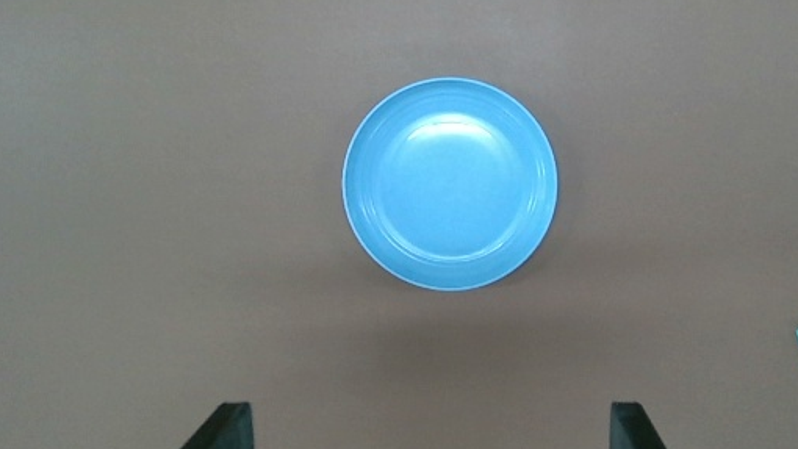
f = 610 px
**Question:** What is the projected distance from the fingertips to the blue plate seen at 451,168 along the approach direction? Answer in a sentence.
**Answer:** Looking down the gripper's axis, the fingertips are behind the blue plate seen at 451,168 by 0.41 m.

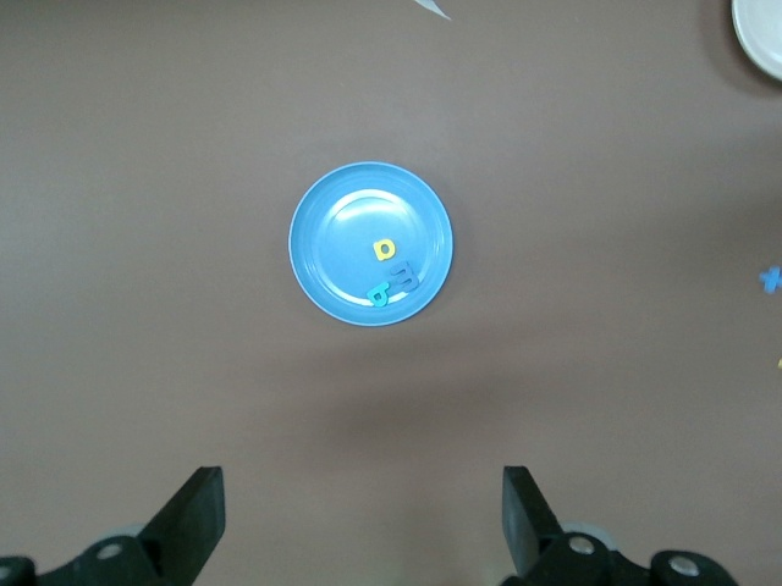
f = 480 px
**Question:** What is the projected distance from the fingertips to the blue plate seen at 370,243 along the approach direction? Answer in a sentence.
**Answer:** Looking down the gripper's axis, the fingertips are behind the blue plate seen at 370,243 by 0.43 m.

